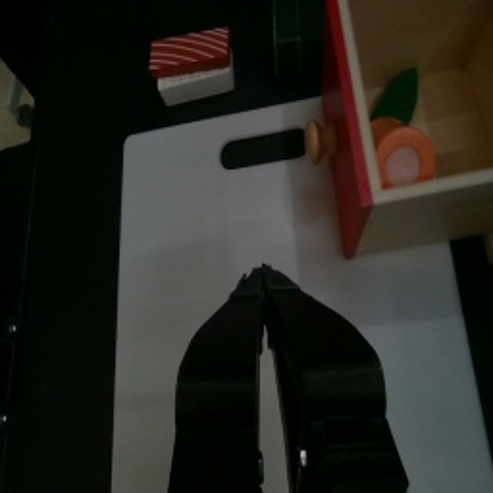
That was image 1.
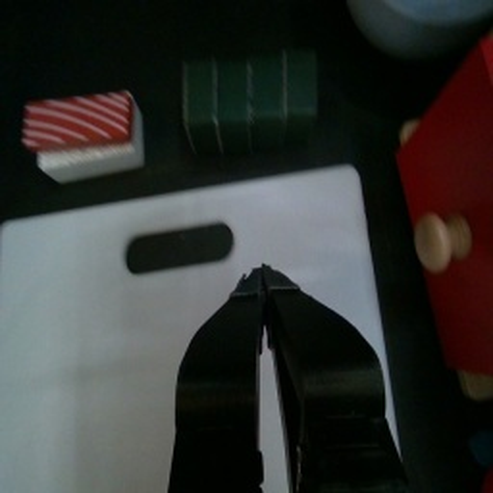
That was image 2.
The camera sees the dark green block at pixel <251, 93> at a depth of 20.7 centimeters.
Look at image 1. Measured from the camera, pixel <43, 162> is 31.8 centimeters away.
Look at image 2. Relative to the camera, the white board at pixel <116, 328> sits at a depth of 21.4 centimeters.
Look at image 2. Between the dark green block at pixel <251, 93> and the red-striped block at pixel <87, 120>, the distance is 11.8 centimeters.
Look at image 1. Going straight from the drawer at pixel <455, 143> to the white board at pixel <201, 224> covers 21.1 centimeters.
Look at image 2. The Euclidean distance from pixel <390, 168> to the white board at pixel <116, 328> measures 21.8 centimeters.
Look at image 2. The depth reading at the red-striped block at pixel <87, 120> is 21.5 centimeters.
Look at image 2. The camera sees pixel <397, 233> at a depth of 21.4 centimeters.
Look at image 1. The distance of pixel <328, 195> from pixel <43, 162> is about 29.3 centimeters.
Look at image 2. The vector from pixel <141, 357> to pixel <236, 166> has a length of 12.5 centimeters.
